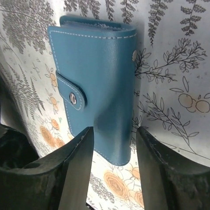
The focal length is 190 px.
How far forward of the tool tip is the card holder at [98, 83], along the tool axis?
13 millimeters.

is the card holder at [98, 83] on the gripper's right side
Return a boolean.
False

